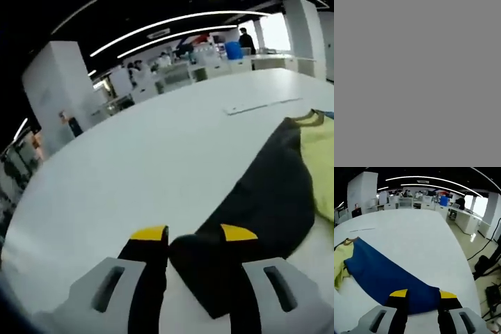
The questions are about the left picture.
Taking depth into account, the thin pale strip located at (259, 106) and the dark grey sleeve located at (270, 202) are 12.8 inches apart.
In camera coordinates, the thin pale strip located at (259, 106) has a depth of 13.4 inches.
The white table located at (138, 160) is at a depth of 14.3 inches.
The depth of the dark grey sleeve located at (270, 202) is 5.9 inches.
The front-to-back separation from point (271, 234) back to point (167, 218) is 3.5 inches.
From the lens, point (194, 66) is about 78.4 inches away.
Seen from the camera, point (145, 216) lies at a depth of 9.0 inches.
